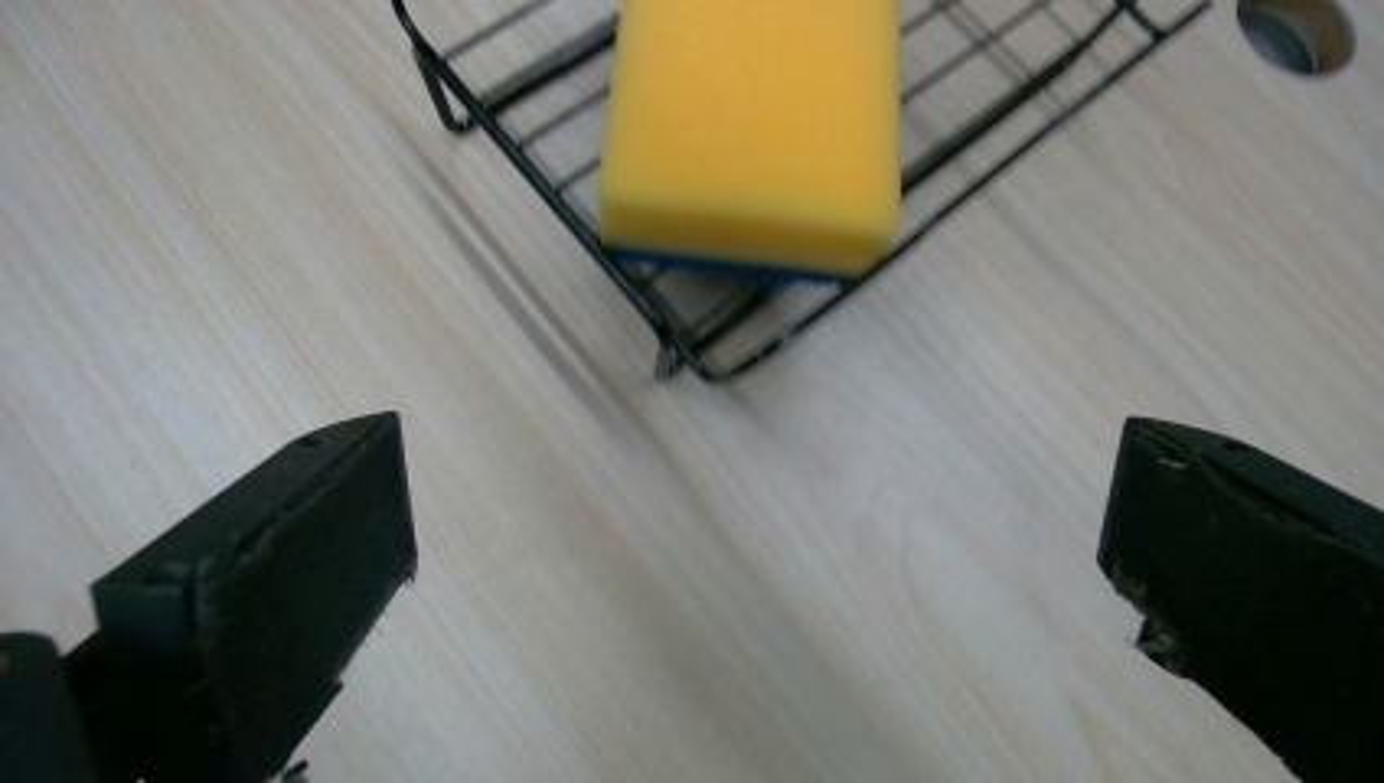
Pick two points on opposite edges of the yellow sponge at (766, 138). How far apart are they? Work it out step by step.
Real size ≈ 6.5 cm
Endpoints: (608, 138), (896, 138)
Apparent size = 896 - 608 = 288 px
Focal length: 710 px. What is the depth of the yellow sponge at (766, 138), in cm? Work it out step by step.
Depth = focal length · real size / apparent size = 710 · 6.5 / 288 = 16.0 cm
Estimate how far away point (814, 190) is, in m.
0.154
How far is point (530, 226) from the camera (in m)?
0.225
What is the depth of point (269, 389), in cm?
20.4
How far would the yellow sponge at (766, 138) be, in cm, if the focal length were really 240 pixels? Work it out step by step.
Depth = focal length · real size / apparent size = 240 · 6.5 / 288 = 5.4 cm
